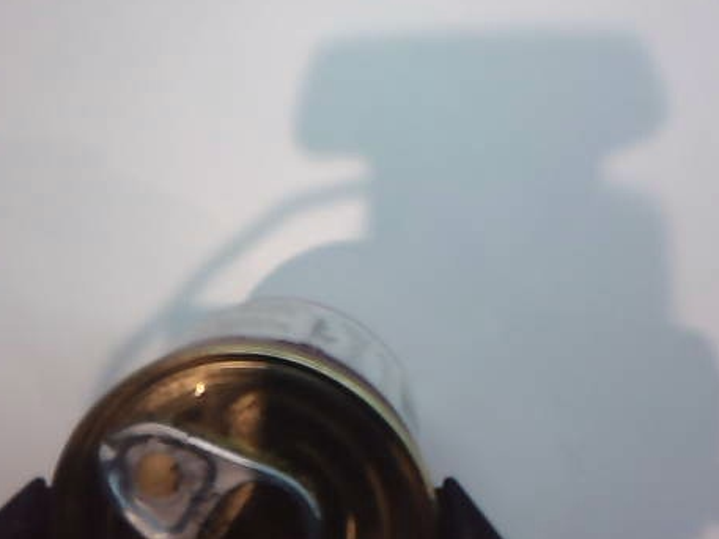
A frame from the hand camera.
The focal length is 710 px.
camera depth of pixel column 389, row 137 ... 17.6 centimetres
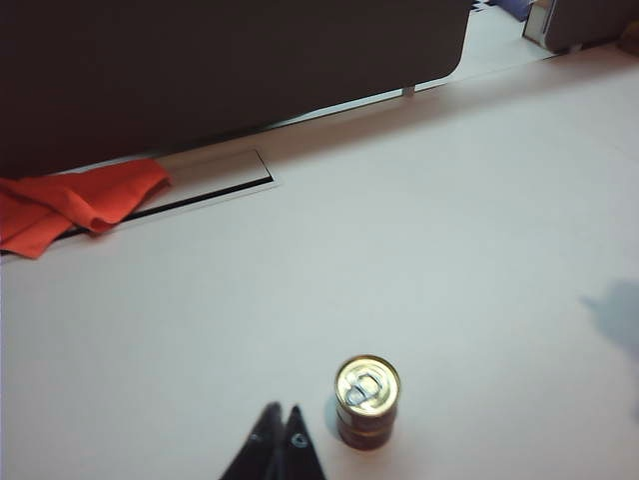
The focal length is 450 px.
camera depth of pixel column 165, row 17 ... 58.3 centimetres
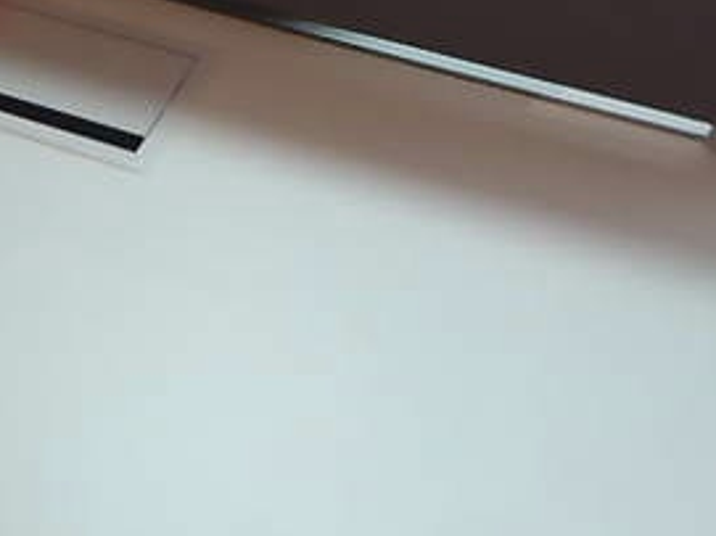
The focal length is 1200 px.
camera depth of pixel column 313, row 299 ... 63.0 centimetres
